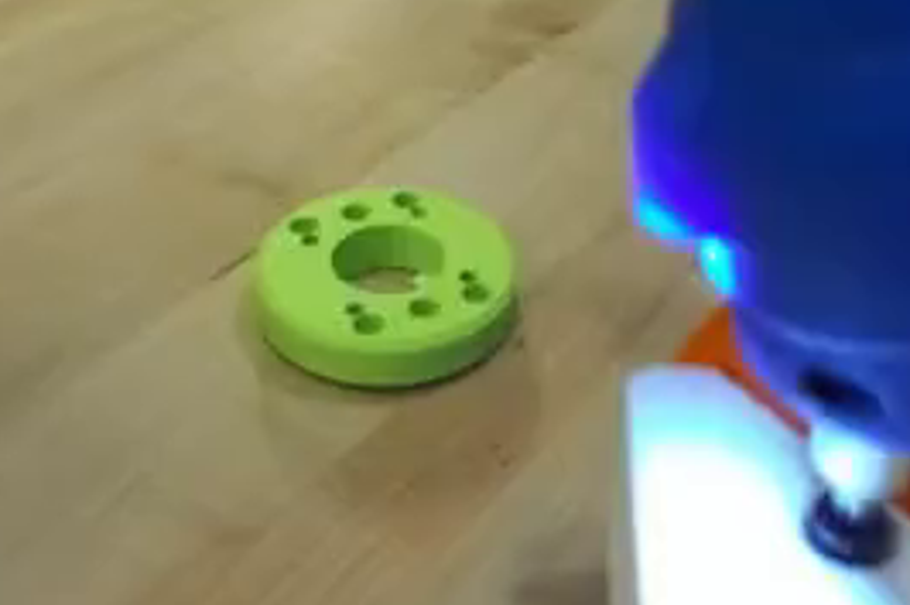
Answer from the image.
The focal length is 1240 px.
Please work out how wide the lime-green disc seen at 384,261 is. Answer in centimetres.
8.3

